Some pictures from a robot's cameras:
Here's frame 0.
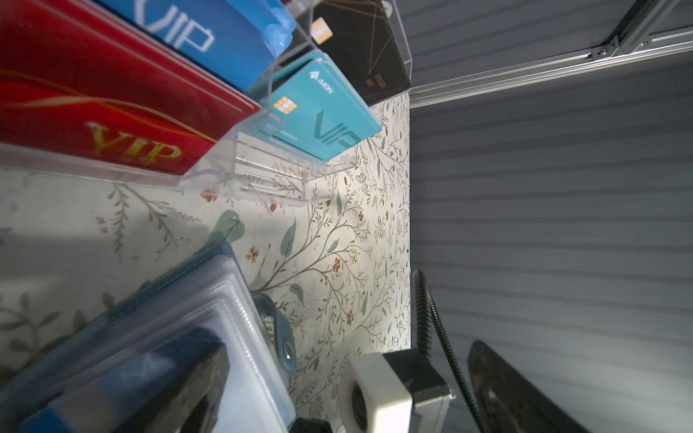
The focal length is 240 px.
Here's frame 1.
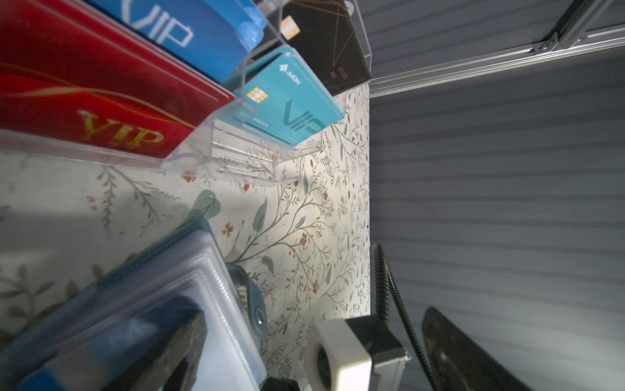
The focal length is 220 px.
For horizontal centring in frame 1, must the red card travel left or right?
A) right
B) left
A)

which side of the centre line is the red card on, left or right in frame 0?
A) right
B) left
B)

